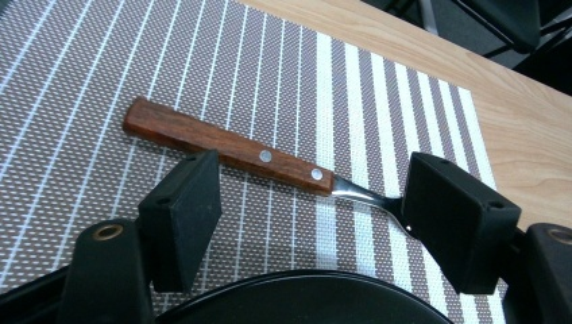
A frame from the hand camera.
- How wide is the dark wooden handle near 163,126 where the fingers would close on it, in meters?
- 0.014m
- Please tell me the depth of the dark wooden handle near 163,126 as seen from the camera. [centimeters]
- 12.5cm
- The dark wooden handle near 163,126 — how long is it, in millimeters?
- 97mm
